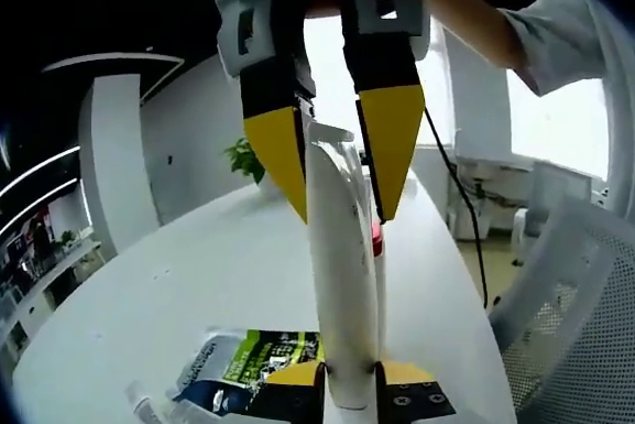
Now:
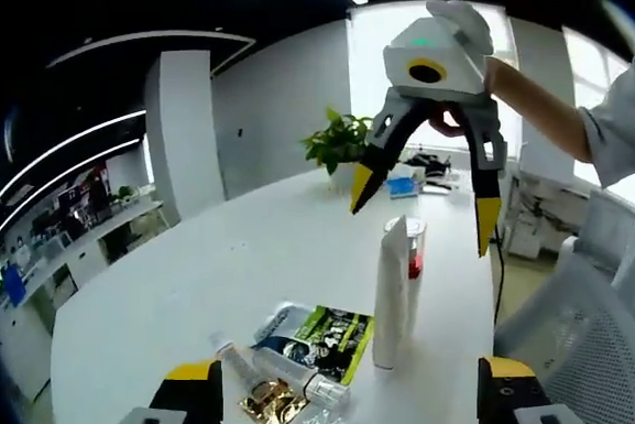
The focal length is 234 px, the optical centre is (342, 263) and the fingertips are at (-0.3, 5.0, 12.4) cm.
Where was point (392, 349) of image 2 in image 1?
[360, 378]
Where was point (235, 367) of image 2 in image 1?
out of view
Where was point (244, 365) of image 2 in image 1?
out of view
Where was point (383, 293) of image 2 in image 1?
[326, 271]
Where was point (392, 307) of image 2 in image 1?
[345, 299]
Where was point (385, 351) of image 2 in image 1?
[348, 383]
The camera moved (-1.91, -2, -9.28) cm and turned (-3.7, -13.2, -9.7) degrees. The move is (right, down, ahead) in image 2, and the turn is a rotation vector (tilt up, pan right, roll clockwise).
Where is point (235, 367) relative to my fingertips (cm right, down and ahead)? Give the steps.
Match in image 1: out of view, so can't triangulate
Depth ≈ 23.6 cm
Right of the camera ≈ -12.7 cm
Down from the camera ≈ 12.3 cm
Offset = (right, down, depth) - fingertips = (-12.7, 12.3, 23.6) - (-0.3, 5.0, 12.4) = (-12.4, 7.3, 11.2) cm
Between the fingers? no
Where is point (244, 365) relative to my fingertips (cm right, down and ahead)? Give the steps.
Match in image 1: out of view, so can't triangulate
Depth ≈ 23.9 cm
Right of the camera ≈ -11.5 cm
Down from the camera ≈ 12.0 cm
Offset = (right, down, depth) - fingertips = (-11.5, 12.0, 23.9) - (-0.3, 5.0, 12.4) = (-11.2, 7.0, 11.5) cm
Between the fingers? no
